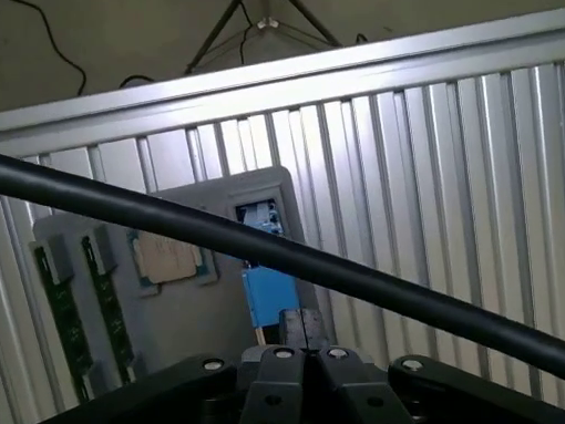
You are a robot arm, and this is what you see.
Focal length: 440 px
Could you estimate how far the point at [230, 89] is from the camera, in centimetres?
32.9 centimetres, roughly.
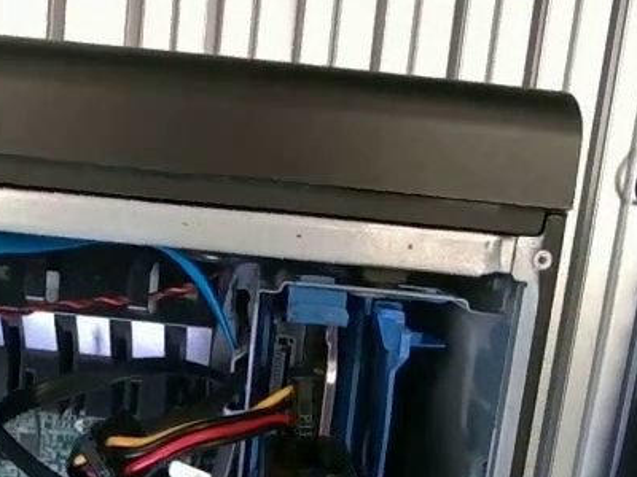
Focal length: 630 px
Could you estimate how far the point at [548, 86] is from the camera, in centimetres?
34.4 centimetres, roughly.
